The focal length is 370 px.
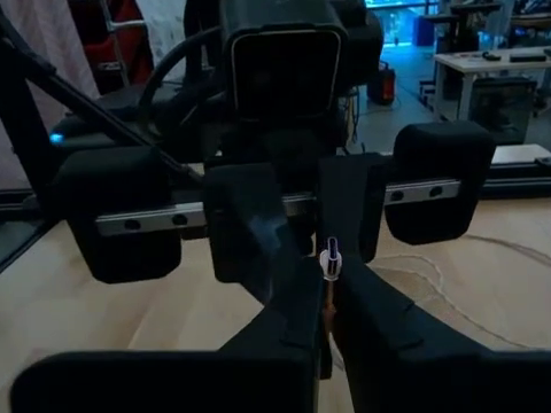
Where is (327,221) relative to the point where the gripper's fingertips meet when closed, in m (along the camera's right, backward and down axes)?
(0.002, -0.014, -0.014)

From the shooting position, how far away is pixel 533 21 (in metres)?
3.188

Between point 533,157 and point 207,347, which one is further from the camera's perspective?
point 533,157

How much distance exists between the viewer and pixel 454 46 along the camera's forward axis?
345.1cm

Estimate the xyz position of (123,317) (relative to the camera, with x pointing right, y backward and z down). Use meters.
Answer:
(-0.139, -0.343, 0.101)

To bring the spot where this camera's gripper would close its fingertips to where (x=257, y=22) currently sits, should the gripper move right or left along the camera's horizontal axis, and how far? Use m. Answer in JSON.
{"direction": "left", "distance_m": 0.022}

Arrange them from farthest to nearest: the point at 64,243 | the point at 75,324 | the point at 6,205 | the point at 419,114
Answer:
the point at 419,114
the point at 6,205
the point at 64,243
the point at 75,324

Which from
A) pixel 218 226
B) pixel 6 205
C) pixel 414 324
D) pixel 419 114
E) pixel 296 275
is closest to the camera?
pixel 414 324

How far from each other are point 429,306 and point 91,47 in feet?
6.971

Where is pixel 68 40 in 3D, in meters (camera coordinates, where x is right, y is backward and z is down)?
(-1.007, -1.841, -0.806)

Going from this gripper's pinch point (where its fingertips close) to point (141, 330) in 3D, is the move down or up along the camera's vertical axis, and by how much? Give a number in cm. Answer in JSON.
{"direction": "down", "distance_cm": 8.9}

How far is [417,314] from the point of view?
68 millimetres

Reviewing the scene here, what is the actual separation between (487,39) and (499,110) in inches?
49.72

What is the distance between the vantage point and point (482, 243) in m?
0.380

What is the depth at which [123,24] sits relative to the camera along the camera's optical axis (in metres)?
1.839

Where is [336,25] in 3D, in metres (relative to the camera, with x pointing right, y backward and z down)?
(0.025, -0.148, -0.072)

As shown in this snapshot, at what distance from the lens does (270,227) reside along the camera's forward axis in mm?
122

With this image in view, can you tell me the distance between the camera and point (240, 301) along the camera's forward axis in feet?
1.128

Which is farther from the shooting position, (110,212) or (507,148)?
(507,148)

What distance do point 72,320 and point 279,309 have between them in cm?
34.4

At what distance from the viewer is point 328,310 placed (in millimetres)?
91

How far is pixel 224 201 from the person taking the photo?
138 millimetres

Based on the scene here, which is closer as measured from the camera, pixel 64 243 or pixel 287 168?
pixel 287 168

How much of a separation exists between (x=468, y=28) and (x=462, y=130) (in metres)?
4.199

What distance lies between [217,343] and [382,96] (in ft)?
13.010

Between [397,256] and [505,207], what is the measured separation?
0.172m

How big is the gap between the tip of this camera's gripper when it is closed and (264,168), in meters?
0.049
